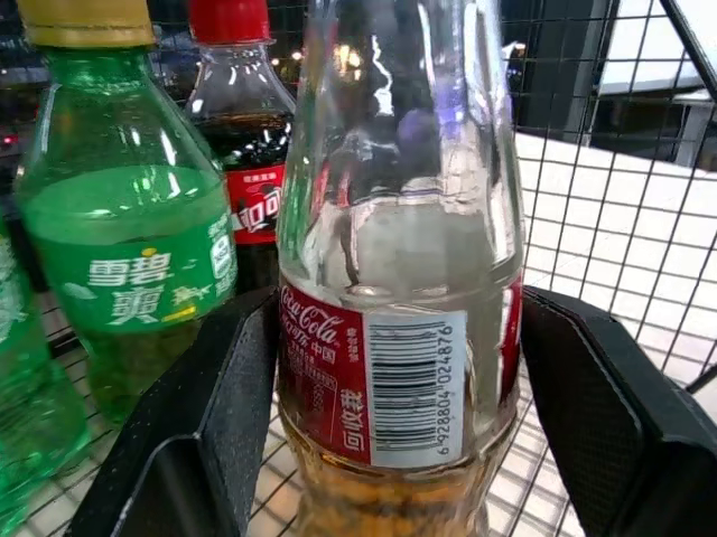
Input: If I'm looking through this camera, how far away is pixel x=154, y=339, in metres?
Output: 0.146 m
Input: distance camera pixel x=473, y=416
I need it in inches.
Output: 3.2 in
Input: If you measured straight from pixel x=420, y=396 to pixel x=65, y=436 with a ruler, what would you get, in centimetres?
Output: 14.3 cm
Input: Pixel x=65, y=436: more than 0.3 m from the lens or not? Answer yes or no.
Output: no
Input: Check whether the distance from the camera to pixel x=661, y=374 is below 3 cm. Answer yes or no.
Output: no
